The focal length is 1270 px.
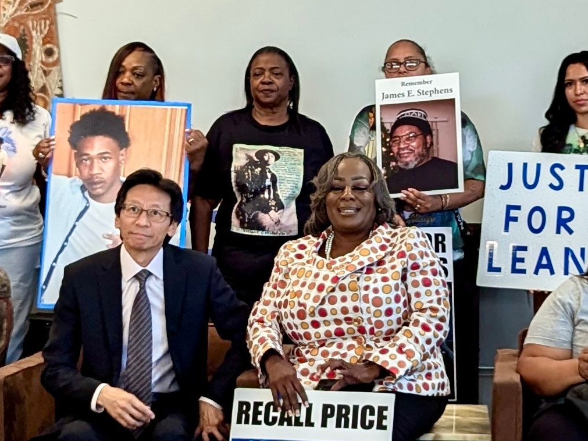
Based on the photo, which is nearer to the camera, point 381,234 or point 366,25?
point 381,234

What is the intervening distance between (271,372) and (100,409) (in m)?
0.47

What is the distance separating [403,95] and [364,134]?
0.21 m

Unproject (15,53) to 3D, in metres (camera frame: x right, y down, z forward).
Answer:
(-1.03, -0.62, 4.64)

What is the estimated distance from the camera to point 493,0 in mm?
5340

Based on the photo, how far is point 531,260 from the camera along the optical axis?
4648mm

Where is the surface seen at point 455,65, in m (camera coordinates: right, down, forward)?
(0.67, -0.64, 5.35)

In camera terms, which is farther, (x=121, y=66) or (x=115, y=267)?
(x=121, y=66)

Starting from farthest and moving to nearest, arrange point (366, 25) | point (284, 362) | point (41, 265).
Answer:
1. point (366, 25)
2. point (41, 265)
3. point (284, 362)

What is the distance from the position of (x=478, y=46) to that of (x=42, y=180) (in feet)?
6.25

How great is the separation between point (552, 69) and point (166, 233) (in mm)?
2324

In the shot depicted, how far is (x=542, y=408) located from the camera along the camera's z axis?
3.54 metres

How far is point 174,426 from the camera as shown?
3.41m

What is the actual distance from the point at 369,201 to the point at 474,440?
2.35ft

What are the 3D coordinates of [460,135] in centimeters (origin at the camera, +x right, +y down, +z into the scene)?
(59, -31, 463)

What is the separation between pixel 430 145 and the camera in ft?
15.0

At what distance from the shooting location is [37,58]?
17.8 ft

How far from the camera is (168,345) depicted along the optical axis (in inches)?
140

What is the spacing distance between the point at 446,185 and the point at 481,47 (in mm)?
1003

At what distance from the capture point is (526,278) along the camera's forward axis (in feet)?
15.2

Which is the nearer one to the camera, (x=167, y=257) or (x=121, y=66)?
(x=167, y=257)

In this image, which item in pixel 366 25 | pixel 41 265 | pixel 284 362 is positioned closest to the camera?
pixel 284 362

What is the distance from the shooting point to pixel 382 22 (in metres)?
5.39
